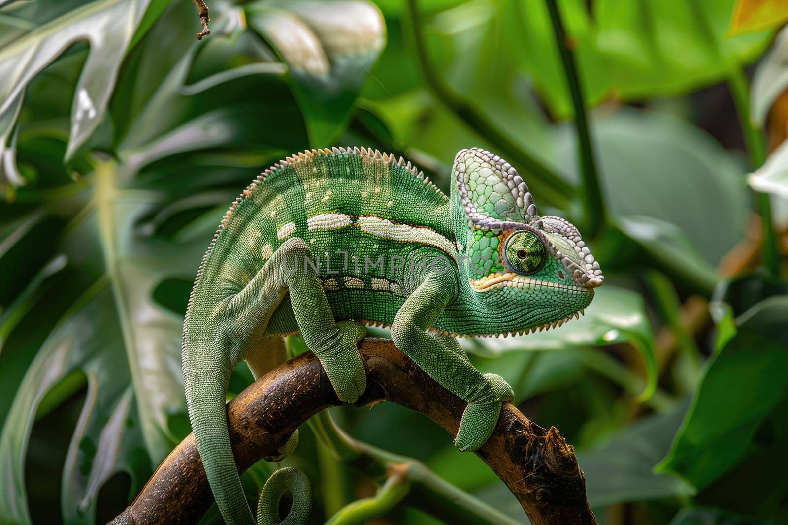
Question: Find the real distance, not the image one, between the spot at <252, 114> and the green leaf at <590, 330>.
Answer: 6.5 in

Question: Let me know the depth of the green leaf at <590, 330>.
Answer: 16.9 in

Question: How far into the scene is the spot at <163, 413>, counting from the camera?
Answer: 14.5 in

Question: In this picture, how far from the camera is the spot at <149, 133>?
Answer: 16.9 in

Question: From the camera's point of view, is the spot at <67, 351> more than 9 in away? Return a boolean.
Answer: true

Question: Looking at this photo, what's the depth of the spot at <252, 114>?
Answer: 16.1 in

Question: Not the pixel distance, the real one: how far is the spot at <163, 413> from the spot at <67, 351>?
Answer: 2.2 in

